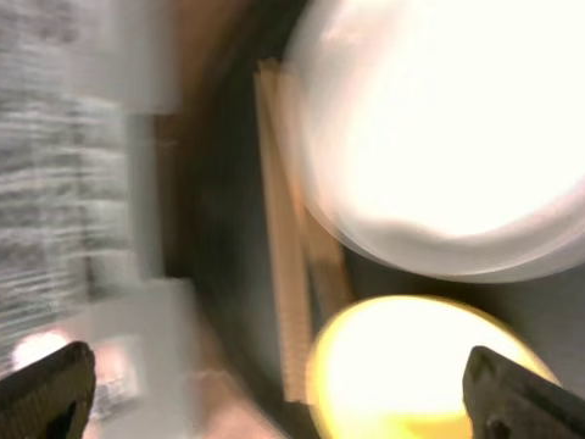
(1) At what distance from the camera does the spot at pixel [217, 168] appear in millimeters? Return JSON.
Solution: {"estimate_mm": 322}
(2) Depth reading at the spot at pixel [207, 131] in millimeters? Return JSON.
Solution: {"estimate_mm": 324}
(3) Which lies at a shorter distance from the camera: the spot at pixel [100, 340] or the spot at pixel [347, 398]? Return JSON.
Solution: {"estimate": "spot at pixel [347, 398]"}
(4) The spot at pixel [396, 99] — depth in millimeters? Return JSON.
Solution: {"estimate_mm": 239}
(5) How far is the spot at pixel [405, 49] from me, looking through this camera in millimeters? Return JSON.
Solution: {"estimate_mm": 233}
(6) Give me the range from the camera to the spot at pixel [505, 28]. Give it in millimeters. Return JSON.
Solution: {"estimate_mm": 206}
